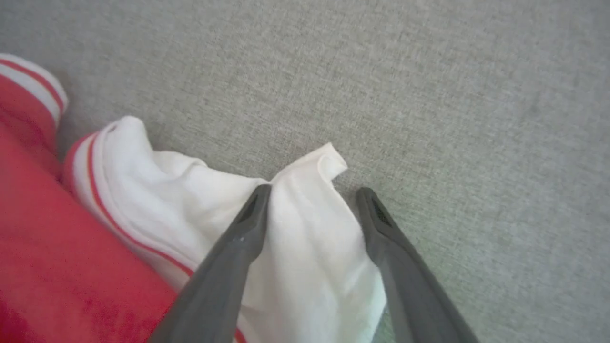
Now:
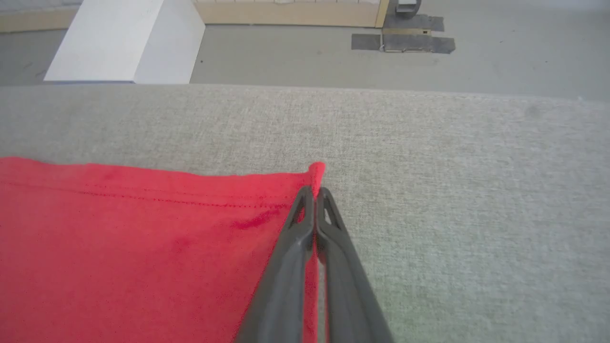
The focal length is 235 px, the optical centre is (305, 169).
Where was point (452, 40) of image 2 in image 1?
out of view
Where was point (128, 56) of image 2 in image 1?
out of view
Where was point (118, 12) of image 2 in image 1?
out of view
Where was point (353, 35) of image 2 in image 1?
out of view
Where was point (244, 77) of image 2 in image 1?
out of view
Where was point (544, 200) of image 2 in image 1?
out of view
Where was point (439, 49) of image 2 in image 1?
out of view
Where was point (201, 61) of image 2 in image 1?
out of view
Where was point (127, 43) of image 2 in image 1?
out of view
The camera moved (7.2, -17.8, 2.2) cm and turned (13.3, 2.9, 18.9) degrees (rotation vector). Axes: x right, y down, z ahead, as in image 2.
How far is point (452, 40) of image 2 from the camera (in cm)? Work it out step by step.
Same point in image 1: out of view, so can't triangulate
Depth ≈ 60.8 cm
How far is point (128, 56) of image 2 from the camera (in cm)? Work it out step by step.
Same point in image 1: out of view, so can't triangulate
Depth ≈ 46.4 cm
